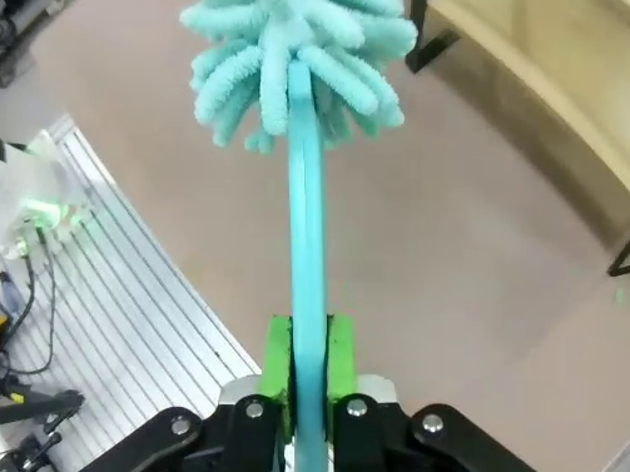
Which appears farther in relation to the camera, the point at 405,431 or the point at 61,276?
the point at 61,276

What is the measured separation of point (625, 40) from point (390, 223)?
38.5cm

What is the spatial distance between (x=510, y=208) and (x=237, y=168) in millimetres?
373

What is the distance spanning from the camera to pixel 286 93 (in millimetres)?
111

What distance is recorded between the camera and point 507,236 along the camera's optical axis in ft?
1.813

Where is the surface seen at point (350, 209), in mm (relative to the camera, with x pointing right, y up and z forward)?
(46, 34, 584)

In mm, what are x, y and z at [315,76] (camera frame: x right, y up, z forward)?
(0, 41, 113)

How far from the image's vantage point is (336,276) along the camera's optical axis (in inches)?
22.51

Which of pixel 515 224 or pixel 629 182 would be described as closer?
pixel 629 182

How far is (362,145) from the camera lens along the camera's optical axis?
0.597m

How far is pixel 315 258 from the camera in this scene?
11.7cm

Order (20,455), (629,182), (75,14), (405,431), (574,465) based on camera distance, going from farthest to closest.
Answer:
(75,14) → (20,455) → (574,465) → (629,182) → (405,431)

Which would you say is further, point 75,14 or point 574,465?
point 75,14

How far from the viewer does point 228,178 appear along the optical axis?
61.2 centimetres

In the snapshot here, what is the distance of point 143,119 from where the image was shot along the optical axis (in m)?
0.647

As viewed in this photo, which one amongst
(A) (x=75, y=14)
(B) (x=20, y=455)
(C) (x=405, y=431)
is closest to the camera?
(C) (x=405, y=431)

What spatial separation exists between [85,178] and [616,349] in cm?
94.3

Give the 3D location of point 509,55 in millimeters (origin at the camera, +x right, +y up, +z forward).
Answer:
(208, 191, 425)

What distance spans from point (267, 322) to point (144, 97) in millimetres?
397

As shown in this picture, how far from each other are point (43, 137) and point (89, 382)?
0.514 metres

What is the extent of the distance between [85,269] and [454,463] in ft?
2.692

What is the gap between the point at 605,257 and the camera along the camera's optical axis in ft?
1.736

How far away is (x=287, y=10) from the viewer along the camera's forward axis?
0.346 feet
